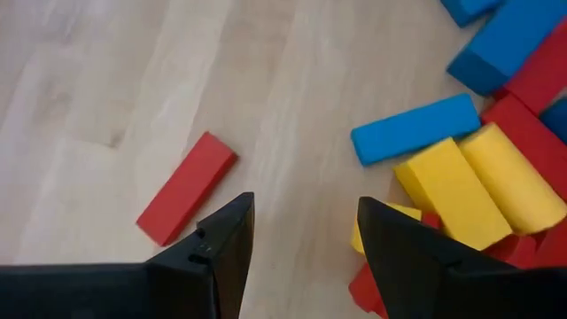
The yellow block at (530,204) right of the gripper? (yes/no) yes
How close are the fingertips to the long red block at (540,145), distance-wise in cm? 15.5
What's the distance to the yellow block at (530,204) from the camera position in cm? 15.3
